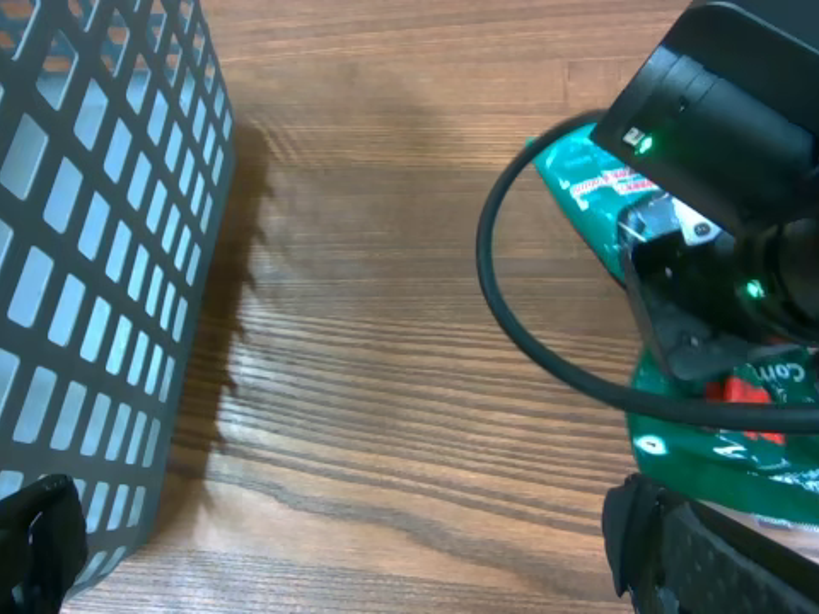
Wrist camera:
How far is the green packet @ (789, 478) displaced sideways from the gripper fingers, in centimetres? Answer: 23 centimetres to the right
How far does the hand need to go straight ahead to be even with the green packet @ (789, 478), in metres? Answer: Around 0.15 metres
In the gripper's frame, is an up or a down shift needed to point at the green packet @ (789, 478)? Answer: Down
